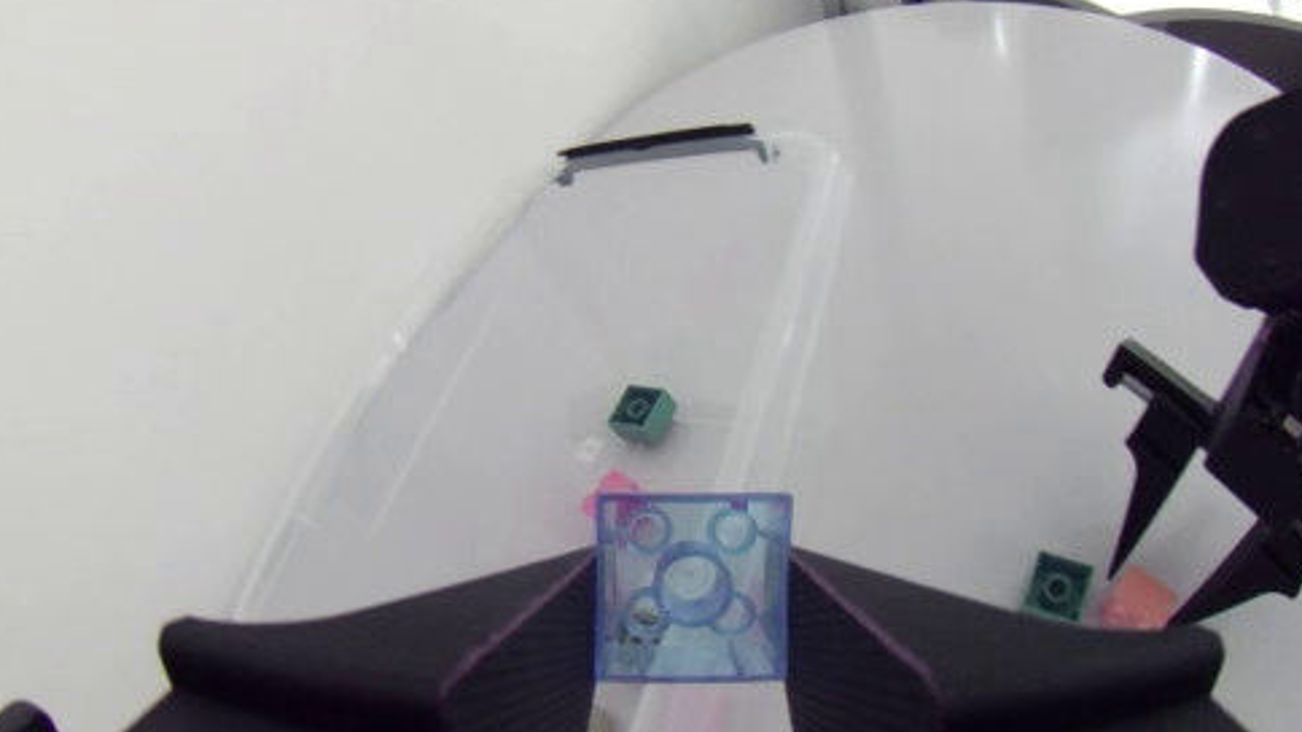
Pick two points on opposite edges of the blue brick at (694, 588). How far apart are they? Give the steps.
Physical size: about 3.2 cm
Edge pixels: (694, 493), (694, 682)
Size in pixels = 682 - 493 = 189 px
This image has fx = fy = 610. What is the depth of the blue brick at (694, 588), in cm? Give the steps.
Distance from the camera = focal length * physical size / size in pixels = 610 * 3.2 / 189 = 10.3 cm
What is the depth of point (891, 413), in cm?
35.3
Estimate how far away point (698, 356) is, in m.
0.38
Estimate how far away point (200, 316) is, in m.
0.37
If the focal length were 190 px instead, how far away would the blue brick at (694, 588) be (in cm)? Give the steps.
Distance from the camera = focal length * physical size / size in pixels = 190 * 3.2 / 189 = 3.2 cm
